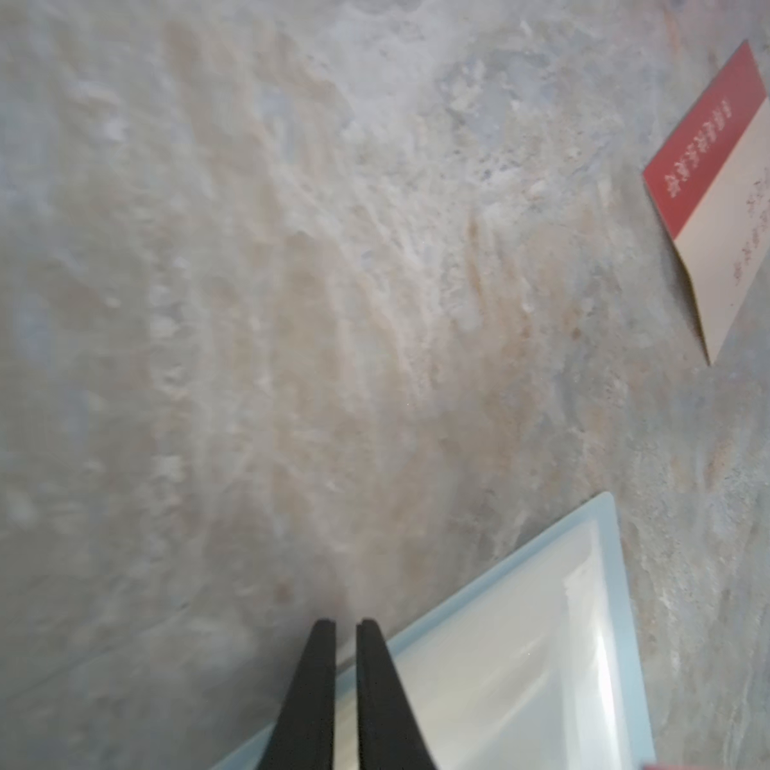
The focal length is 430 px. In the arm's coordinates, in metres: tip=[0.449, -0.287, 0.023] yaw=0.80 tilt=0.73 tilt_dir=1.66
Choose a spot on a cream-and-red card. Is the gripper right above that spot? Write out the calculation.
Cream-and-red card: pixel (717, 180)
Where the gripper would land: (333, 623)
Offset right in the image ≈ 0.206 m
Offset up in the image ≈ 0.151 m
Image right, in the arm's axes = (cos(yaw), sin(yaw)) = (cos(0.80), sin(0.80)) = (0.697, 0.717)
Image up, in the arm's axes = (-sin(yaw), cos(yaw)) = (-0.717, 0.697)
Move = offset right × image right + offset up × image up = 0.206 × (0.697, 0.717) + 0.151 × (-0.717, 0.697) = (0.035, 0.253) m
Goal = tip + move = (0.449, -0.287) + (0.035, 0.253) = (0.484, -0.034) m
Distance to move = √(0.035² + 0.253²) = 0.255 m
Lined up (within 0.02 m)? 0.255 ≥ 0.02, so no
